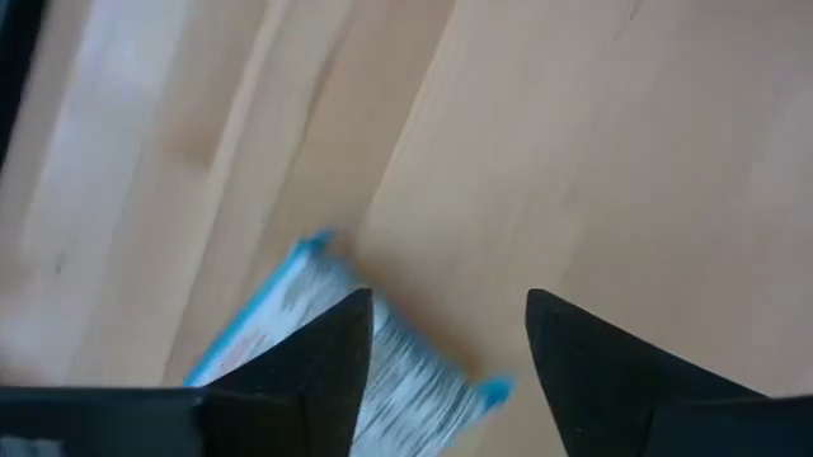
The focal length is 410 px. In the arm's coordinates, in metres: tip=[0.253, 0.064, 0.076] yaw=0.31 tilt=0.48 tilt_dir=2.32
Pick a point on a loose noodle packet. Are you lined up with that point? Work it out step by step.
Loose noodle packet: pixel (396, 378)
Spot straight below the gripper: (472, 288)
Error right in the picture: about -0.035 m
Error up in the picture: about -0.041 m
Picture right, in the arm's axes = (cos(yaw), sin(yaw)) = (cos(0.31), sin(0.31)) = (0.952, 0.305)
Picture up, in the arm's axes = (-sin(yaw), cos(yaw)) = (-0.305, 0.952)
Move = error right * picture right + error up * picture up = -0.035 * (0.952, 0.305) + (-0.041) * (-0.305, 0.952) = (-0.021, -0.050) m
Goal = tip + move = (0.253, 0.064) + (-0.021, -0.050) = (0.232, 0.014) m
Distance to move = sqrt((-0.021)^2 + (-0.050)^2) = 0.054 m
Lined up (within 0.02 m)? 0.054 >= 0.02, so no
